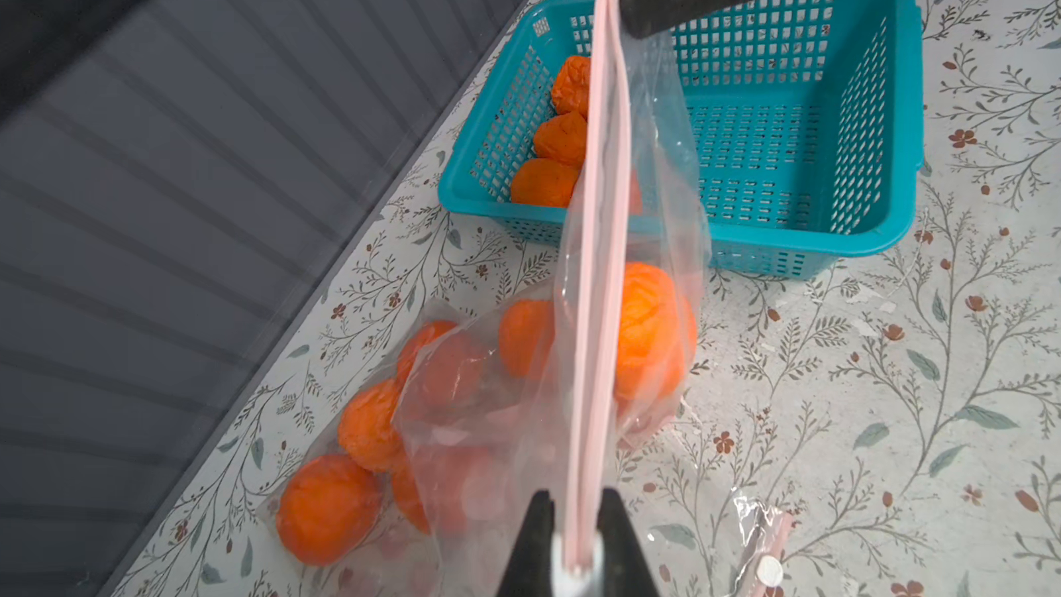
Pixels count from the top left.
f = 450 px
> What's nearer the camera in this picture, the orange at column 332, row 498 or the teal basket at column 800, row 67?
The orange
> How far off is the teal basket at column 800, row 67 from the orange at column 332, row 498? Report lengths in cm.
53.3cm
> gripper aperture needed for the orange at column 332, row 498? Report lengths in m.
0.070m
